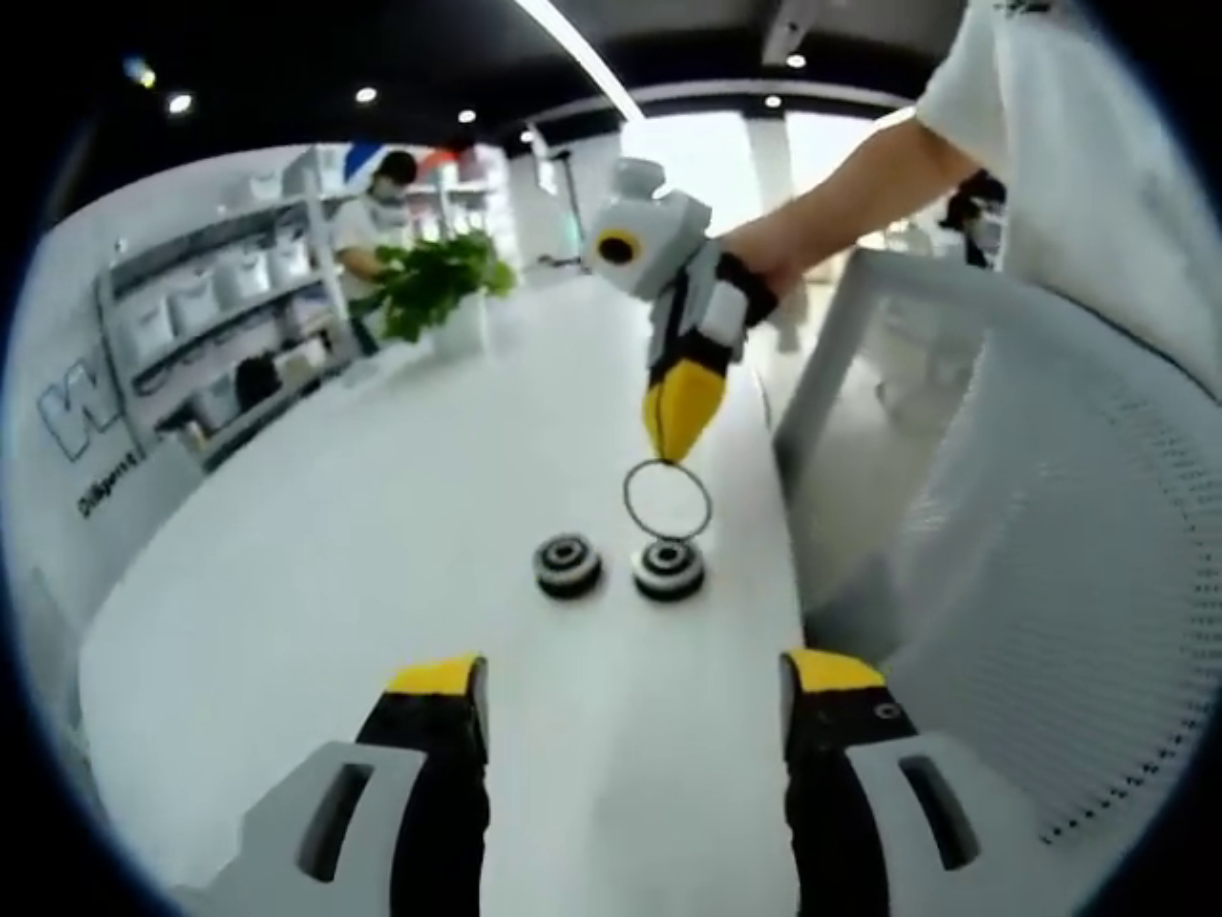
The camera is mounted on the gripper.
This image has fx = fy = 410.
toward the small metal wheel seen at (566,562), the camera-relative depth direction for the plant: closer
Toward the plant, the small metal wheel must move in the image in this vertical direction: up.
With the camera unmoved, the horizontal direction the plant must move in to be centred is right.
